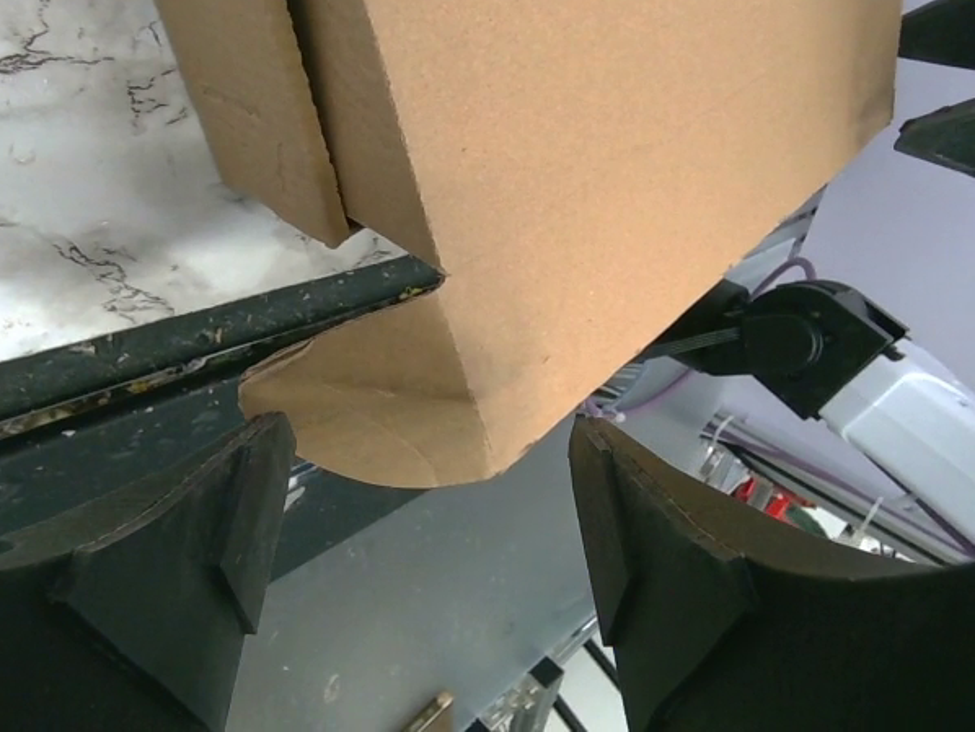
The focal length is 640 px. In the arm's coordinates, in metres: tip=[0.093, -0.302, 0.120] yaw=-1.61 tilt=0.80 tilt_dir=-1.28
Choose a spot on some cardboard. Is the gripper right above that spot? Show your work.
Cardboard: at (577, 129)
Where the gripper would land: (397, 405)
Gap right in the image ≈ 0.049 m
Gap up in the image ≈ 0.059 m
Image right, in the arm's axes = (cos(yaw), sin(yaw)) = (cos(-1.61), sin(-1.61)) = (-0.039, -0.999)
Image up, in the arm's axes = (-sin(yaw), cos(yaw)) = (0.999, -0.039)
Move = gap right × image right + gap up × image up = 0.049 × (-0.039, -0.999) + 0.059 × (0.999, -0.039) = (0.057, -0.051) m
Target = tip + move = (0.093, -0.302) + (0.057, -0.051) = (0.150, -0.353) m
Length of the move = √(0.057² + (-0.051)²) = 0.076 m
Lined up (within 0.02 m)? 0.076 ≥ 0.02, so no
